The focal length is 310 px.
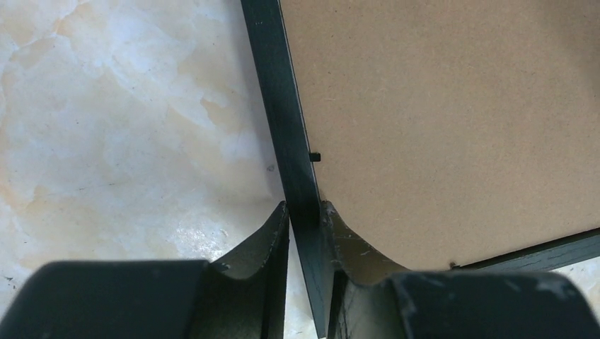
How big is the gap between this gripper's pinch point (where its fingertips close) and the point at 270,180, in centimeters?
2.3

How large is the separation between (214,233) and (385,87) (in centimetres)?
11.3

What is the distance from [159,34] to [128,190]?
0.074 meters

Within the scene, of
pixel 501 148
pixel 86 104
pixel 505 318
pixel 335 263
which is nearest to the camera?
pixel 505 318

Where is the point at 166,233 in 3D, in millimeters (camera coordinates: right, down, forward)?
(-70, 32, 154)

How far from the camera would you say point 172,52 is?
0.451 feet

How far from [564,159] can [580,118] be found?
2.4 centimetres

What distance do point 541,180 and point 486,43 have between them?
0.278 feet

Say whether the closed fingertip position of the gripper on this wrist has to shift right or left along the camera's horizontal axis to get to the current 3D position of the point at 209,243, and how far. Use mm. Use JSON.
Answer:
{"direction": "left", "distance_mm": 50}

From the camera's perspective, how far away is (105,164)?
143mm

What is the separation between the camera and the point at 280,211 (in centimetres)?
12.6

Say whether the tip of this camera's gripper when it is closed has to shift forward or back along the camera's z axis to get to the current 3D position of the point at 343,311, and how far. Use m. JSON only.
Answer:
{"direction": "back", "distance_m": 0.097}

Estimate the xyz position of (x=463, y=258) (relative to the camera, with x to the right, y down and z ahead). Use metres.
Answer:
(0.092, 0.051, 0.176)

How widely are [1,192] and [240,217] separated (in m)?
0.108

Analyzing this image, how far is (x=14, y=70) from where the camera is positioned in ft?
0.426

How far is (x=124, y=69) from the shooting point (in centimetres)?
13.6

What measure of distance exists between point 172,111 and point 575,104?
21.1 centimetres

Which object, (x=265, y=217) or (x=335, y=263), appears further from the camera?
(x=265, y=217)

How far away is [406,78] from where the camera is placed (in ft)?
0.489

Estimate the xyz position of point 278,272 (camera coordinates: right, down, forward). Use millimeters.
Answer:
(-7, 26, 76)

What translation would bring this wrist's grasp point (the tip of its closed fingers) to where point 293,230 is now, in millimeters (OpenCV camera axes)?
(-6, 12, 5)

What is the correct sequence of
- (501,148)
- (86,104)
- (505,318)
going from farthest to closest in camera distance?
(501,148), (86,104), (505,318)

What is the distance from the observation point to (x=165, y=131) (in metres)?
0.144

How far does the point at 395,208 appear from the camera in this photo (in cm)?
16.3

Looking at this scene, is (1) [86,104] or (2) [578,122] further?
(2) [578,122]

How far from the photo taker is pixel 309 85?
0.144 metres

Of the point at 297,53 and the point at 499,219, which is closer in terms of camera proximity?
the point at 297,53
